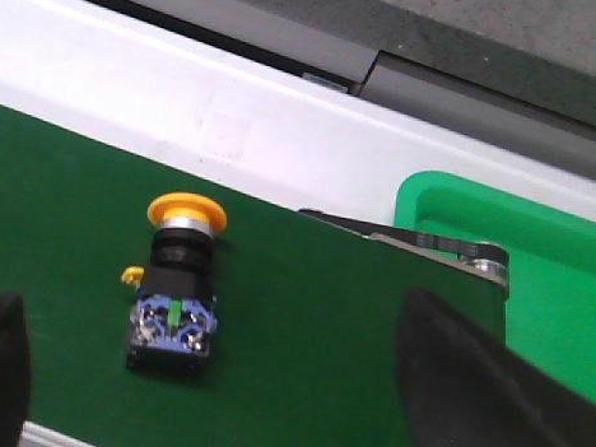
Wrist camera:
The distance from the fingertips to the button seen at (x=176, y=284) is 6 in.
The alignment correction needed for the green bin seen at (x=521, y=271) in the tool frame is 8 in right and 6 in down.
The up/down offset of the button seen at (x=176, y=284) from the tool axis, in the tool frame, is 3 in down.
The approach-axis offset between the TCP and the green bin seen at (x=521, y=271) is 11 in.
